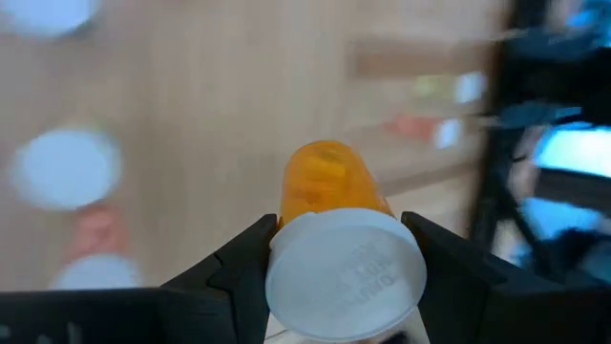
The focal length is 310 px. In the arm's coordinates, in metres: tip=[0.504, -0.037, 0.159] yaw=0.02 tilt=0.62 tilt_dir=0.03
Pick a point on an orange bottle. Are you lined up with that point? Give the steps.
Orange bottle: at (329, 184)
Where the gripper would land if lowered straight down: (224, 158)
Gap right in the picture ≈ -0.006 m (as if seen from straight overhead; perspective puts the point's pixel right of the landing spot)
Gap up in the picture ≈ 0.018 m (as if seen from straight overhead; perspective puts the point's pixel below the landing spot)
Picture right, in the arm's axes = (cos(yaw), sin(yaw)) = (cos(0.02), sin(0.02)) = (1.000, 0.020)
Picture up, in the arm's axes = (-sin(yaw), cos(yaw)) = (-0.020, 1.000)
Move = gap right · picture right + gap up · picture up = -0.006 · (1.000, 0.020) + 0.018 · (-0.020, 1.000) = (-0.006, 0.018) m
Goal = tip + move = (0.504, -0.037) + (-0.006, 0.018) = (0.498, -0.019) m
Distance to move = √((-0.006)² + 0.018²) = 0.019 m
Lined up (within 0.02 m)? 0.019 < 0.02, so yes
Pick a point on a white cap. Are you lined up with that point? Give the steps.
White cap: at (347, 281)
Where the gripper would land if lowered straight down: (224, 158)
Gap right in the picture ≈ -0.018 m (as if seen from straight overhead; perspective puts the point's pixel right of the landing spot)
Gap up in the picture ≈ 0.001 m
Picture right, in the arm's axes = (cos(yaw), sin(yaw)) = (cos(0.02), sin(0.02)) = (1.000, 0.020)
Picture up, in the arm's axes = (-sin(yaw), cos(yaw)) = (-0.020, 1.000)
Move = gap right · picture right + gap up · picture up = -0.018 · (1.000, 0.020) + 0.001 · (-0.020, 1.000) = (-0.018, 0.001) m
Goal = tip + move = (0.504, -0.037) + (-0.018, 0.001) = (0.486, -0.036) m
Distance to move = √((-0.018)² + 0.001²) = 0.018 m
Lined up (within 0.02 m)? 0.018 < 0.02, so yes
